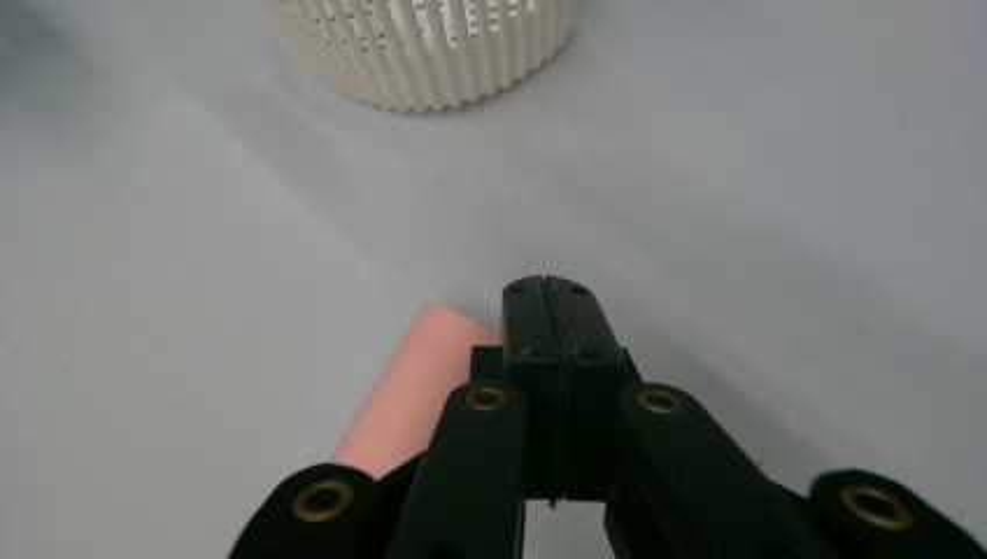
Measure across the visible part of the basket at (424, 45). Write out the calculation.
Real span ≈ 10.1 cm
Edge pixels: (299, 55), (552, 55)
Span in the image = 552 - 299 = 253 px
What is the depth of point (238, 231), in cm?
19.0
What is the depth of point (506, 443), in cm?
6.1
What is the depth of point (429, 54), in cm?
17.6
